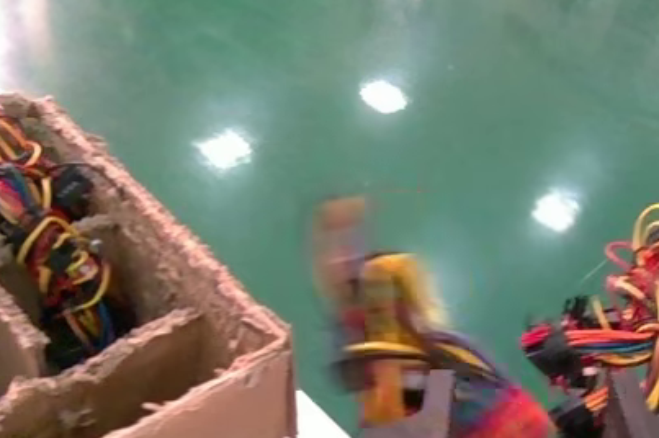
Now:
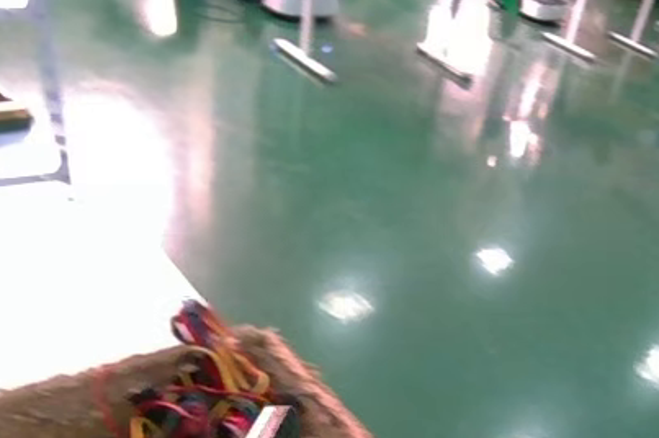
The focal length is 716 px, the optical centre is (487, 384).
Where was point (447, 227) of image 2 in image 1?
[328, 56]
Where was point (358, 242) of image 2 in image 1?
[223, 68]
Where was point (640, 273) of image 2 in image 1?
[530, 107]
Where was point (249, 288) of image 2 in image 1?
[92, 113]
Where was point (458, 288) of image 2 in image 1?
[344, 125]
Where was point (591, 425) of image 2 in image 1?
[476, 262]
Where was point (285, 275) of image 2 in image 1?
[139, 104]
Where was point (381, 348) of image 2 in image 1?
[254, 185]
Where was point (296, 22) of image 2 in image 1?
out of view
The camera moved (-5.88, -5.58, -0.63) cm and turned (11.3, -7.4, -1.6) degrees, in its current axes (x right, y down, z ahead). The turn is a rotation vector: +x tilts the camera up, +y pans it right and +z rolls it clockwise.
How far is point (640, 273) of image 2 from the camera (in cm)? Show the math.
Match in image 1: (530, 107)
Lens distortion: small
Without the rotation = (530, 107) rotated by (-11.3, 7.4, 1.6) degrees = (625, 259)
Disparity in x = 625 - 640 = -15 px
Pixels from centre = 625 - 487 = 138 px
Depth = (focal length * move right - pixels from centre * move ahead) / disparity = (716 * (-5.88) - 138 * (-0.63)) / (-15) = (-4210.08 - (-86.94)) / (-15) = -4123.14 / (-15) = 274.9 cm
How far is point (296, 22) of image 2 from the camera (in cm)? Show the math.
Match in image 1: out of view, so can't triangulate
Depth by eye ≈ 435.0 cm
